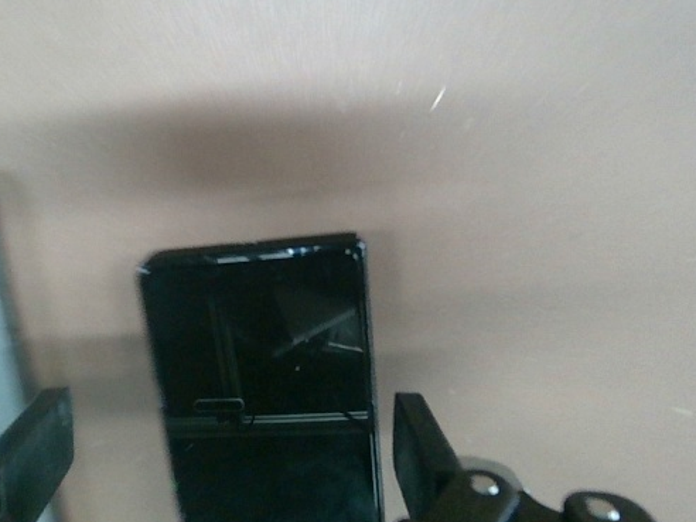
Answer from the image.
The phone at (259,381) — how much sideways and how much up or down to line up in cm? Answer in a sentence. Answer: Before approaching the phone at (259,381), the arm must first move 0.6 centimeters right and 0.4 centimeters up.
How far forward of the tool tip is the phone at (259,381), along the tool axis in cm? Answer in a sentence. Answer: The forward distance from the fingertips along the gripper's pointing direction to the phone at (259,381) is 0.9 centimeters.
